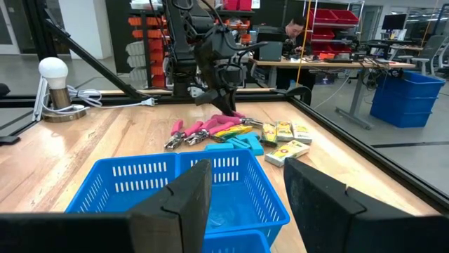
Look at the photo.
[request] Relative to where the hand is now, is the blue two-part tray located at (120, 190) left or right?
[reply] left
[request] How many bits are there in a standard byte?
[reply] eight
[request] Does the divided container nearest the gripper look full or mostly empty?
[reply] mostly empty
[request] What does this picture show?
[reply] A wooden worktable in a workshop or lab holds blue bins, pink-handled tools, small boxes and a light bulb on a stand, with a black robot arm and storage shelves behind.
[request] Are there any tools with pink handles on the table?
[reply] yes
[request] tcp to the blue two-part tray located at (120, 190) along the approach axis, how far
Give it in millimeters. Roughly is fine. Number only.
[reply] 189
